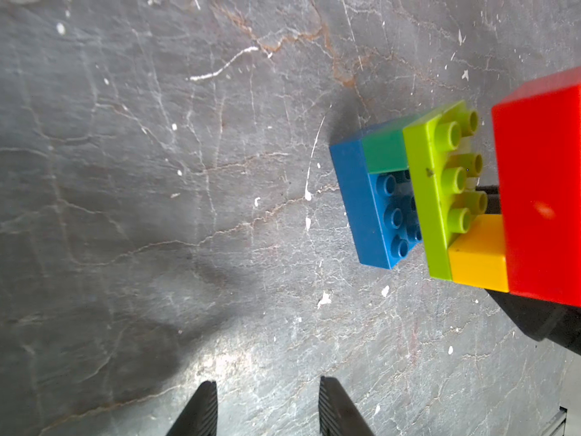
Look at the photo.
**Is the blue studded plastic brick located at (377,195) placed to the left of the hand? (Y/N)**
N

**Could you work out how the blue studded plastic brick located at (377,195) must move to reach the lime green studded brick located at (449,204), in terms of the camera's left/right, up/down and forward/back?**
0.8 inches to the right, 0.2 inches down, 0.8 inches back

